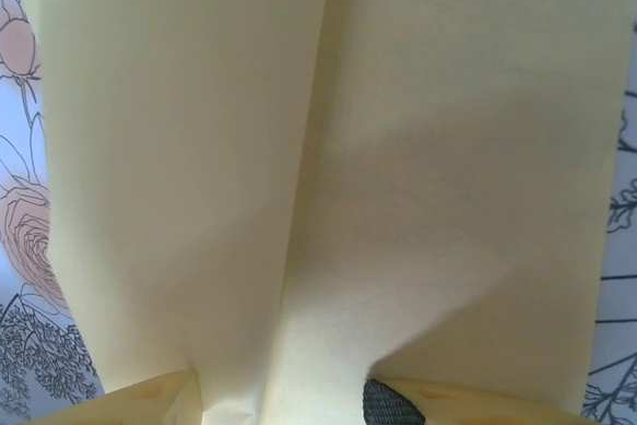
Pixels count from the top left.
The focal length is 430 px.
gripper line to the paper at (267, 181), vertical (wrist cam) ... 0.047 m up
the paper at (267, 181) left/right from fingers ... 0.006 m to the left
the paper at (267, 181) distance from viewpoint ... 0.076 m
